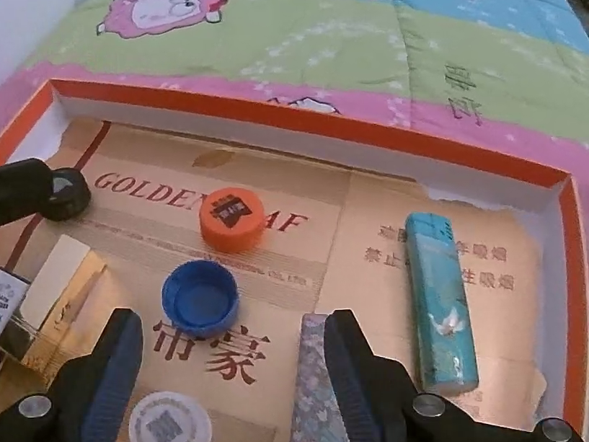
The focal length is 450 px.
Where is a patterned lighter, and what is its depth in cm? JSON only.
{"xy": [316, 424], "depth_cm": 13.6}
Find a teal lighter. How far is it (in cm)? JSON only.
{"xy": [443, 301], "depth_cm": 16.3}
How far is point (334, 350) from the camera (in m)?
0.104
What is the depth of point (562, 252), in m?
0.163
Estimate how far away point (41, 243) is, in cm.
21.1
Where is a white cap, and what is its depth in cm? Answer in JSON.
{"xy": [169, 427], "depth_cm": 14.6}
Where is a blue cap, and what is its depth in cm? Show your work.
Position in the image: (200, 294)
Edge pixels: (200, 259), (200, 338)
Span in the image = 338 - 259 = 79 px
True span ≈ 3.3 cm
Depth = focal length * true span / span in the image = 450 * 3.3 / 79 = 18.8 cm
